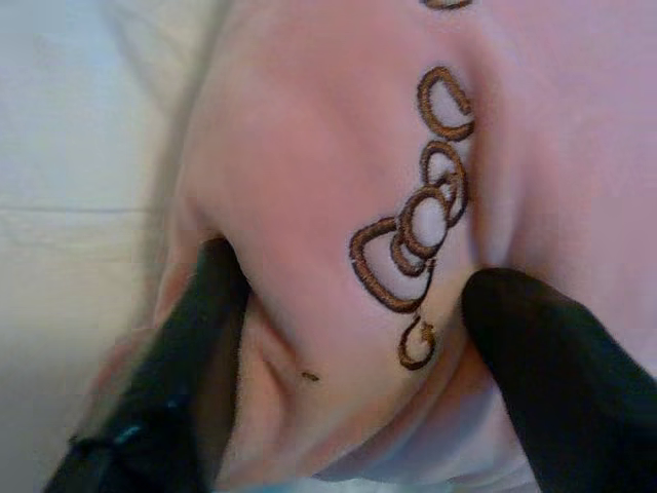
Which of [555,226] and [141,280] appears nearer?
[555,226]

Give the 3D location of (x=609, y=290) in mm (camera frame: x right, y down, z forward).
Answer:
(62, 9, 94)

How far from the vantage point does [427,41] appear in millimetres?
83

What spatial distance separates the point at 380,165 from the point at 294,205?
0.018 meters

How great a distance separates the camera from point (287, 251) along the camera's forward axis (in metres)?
0.077

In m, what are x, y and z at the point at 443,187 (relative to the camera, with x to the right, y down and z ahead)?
(0.023, -0.013, 0.086)

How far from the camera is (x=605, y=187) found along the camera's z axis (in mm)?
92

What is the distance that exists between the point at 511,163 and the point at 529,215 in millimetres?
12

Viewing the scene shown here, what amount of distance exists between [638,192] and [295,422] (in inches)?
3.54

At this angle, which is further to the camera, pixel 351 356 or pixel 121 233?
pixel 121 233

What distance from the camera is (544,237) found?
9.0 cm

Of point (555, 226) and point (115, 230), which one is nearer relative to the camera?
point (555, 226)

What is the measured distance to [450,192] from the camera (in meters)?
0.087

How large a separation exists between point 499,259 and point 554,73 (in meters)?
0.042

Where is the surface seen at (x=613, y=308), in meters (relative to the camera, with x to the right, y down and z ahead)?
(0.064, 0.014, 0.095)

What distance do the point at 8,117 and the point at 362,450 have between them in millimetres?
137

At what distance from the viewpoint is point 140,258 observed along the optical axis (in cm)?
13.3

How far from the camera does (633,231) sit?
0.094 metres

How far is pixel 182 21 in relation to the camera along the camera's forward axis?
0.181 m

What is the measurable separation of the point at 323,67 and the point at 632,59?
0.241 ft

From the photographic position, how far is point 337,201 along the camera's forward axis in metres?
0.079
